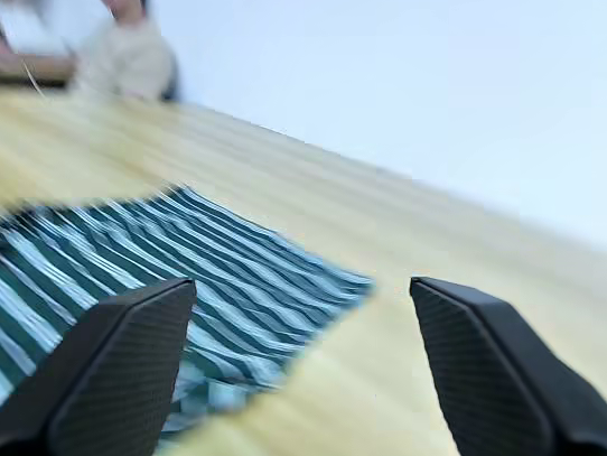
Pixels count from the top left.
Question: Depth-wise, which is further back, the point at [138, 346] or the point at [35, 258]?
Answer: the point at [35, 258]

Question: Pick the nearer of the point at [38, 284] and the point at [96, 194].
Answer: the point at [38, 284]

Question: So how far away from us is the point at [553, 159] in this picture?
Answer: about 0.634m

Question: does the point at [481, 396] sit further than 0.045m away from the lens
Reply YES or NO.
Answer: YES

